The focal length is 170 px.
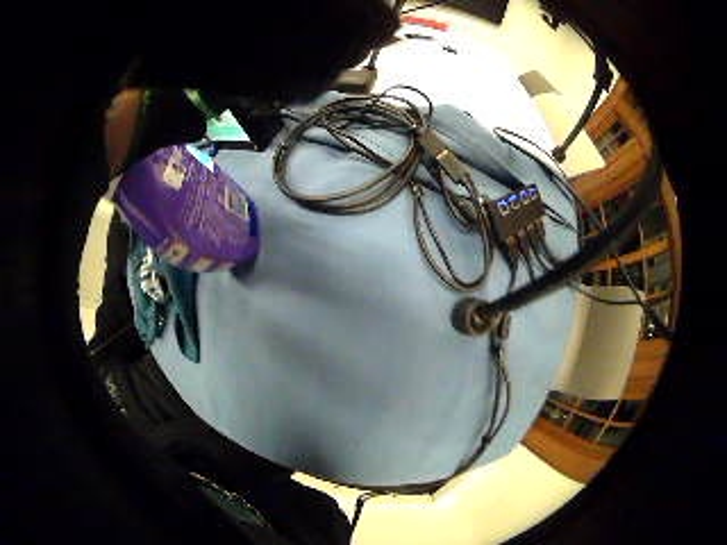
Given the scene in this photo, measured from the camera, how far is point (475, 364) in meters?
0.139

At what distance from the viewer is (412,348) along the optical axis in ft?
0.465

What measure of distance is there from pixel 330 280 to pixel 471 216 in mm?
143

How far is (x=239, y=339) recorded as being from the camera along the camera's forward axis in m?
0.140

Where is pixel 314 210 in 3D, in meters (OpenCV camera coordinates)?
(-0.054, -0.053, 0.163)

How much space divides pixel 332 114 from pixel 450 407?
0.358 meters

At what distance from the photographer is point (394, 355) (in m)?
0.140

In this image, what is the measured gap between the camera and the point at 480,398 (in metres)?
0.132

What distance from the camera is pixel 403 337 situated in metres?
0.143

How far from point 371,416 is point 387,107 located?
12.97 inches

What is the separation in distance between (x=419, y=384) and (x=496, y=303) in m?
0.102

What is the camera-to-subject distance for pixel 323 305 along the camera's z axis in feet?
0.483

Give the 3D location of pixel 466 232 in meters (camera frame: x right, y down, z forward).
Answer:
(0.098, -0.030, 0.157)

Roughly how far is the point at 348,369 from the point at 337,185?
0.583ft

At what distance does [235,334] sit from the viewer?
14.0 cm

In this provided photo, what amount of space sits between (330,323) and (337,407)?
0.086 m

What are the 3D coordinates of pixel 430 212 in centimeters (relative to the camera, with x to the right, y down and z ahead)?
(6.1, -5.0, 16.1)

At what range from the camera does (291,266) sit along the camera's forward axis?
154 mm
